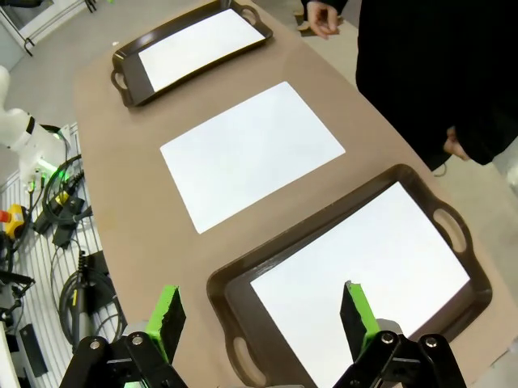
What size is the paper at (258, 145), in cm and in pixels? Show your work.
Actual size: about 29.3 cm
Edges: (179, 191), (314, 114)
Size in pixels = sqrt((314 - 179)^2 + (191 - 114)^2) = 155 px
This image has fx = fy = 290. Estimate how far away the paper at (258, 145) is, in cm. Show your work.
Distance from the camera = focal length * actual size / size in pixels = 290 * 29.3 / 155 = 54.8 cm
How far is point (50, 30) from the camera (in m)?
2.641
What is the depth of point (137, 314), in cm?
44.4
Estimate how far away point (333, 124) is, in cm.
52.7
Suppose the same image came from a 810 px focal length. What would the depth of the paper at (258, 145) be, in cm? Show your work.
Distance from the camera = focal length * actual size / size in pixels = 810 * 29.3 / 155 = 153.1 cm
